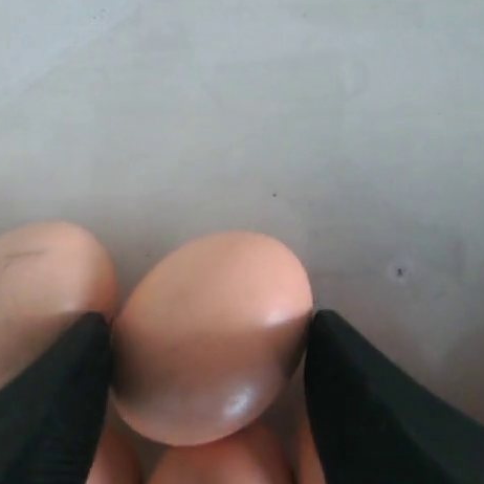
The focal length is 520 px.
(1) by how far is the egg at pixel (213, 339) above or below the gripper axis in the wrist cam image
A rough figure will do.
Solution: 0.01 m up.
